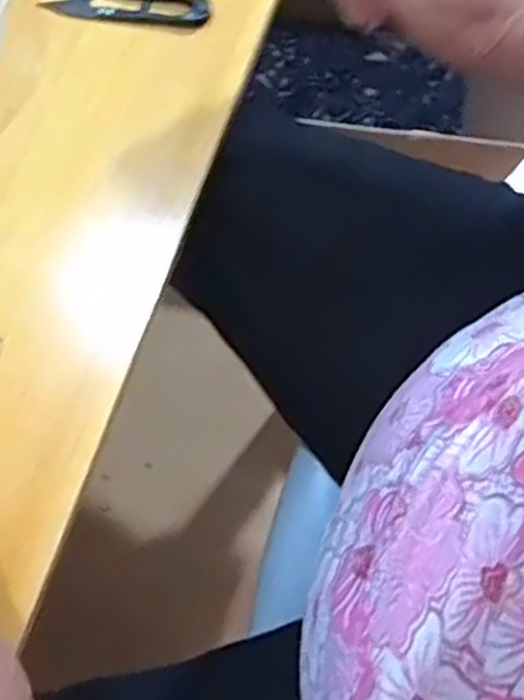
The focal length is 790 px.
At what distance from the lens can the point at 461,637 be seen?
0.271m

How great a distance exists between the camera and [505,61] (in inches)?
13.63

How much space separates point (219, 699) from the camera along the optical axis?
45.2 cm

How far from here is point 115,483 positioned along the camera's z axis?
90.2 cm

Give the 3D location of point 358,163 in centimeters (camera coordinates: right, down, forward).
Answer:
(7.5, -14.6, 60.6)

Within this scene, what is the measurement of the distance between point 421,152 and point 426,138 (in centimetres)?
1.4

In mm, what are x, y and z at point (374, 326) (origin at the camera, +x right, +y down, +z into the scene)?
(86, -20, 617)

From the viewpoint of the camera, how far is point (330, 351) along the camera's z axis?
62.0 cm

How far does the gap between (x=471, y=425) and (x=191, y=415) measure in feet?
2.034

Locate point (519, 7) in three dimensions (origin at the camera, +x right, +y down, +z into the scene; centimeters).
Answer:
(11.3, -15.0, 33.4)

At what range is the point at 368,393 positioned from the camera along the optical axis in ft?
2.006

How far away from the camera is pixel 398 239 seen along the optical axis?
2.019 feet

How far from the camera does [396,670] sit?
29.0cm

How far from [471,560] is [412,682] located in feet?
0.151

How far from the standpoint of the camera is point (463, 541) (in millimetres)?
281
